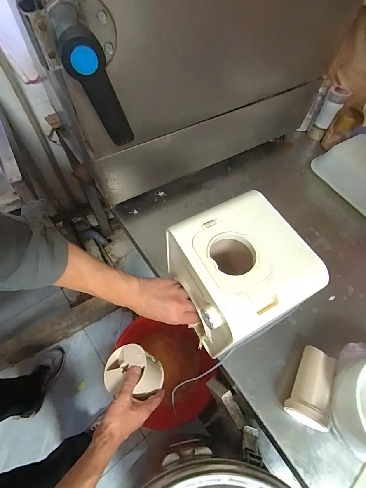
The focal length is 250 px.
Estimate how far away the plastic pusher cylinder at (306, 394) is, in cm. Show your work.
Edges: (327, 355), (303, 424)
True span ≈ 13.1 cm
Span in the image = sqrt((327 - 303)^2 + (424 - 355)^2) = 73 px
Distance from the camera = focal length * true span / span in the image = 250 * 13.1 / 73 = 44.9 cm
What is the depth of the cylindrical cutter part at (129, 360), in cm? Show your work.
Edges: (103, 373), (164, 373)
True span ≈ 13.3 cm
Span in the image = 164 - 103 = 61 px
Distance from the camera = focal length * true span / span in the image = 250 * 13.3 / 61 = 54.5 cm
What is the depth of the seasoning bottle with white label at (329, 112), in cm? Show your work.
Edges: (342, 88), (312, 139)
True span ≈ 18.9 cm
Span in the image = sqrt((342 - 312)^2 + (139 - 88)^2) = 59 px
Distance from the camera = focal length * true span / span in the image = 250 * 18.9 / 59 = 80.1 cm
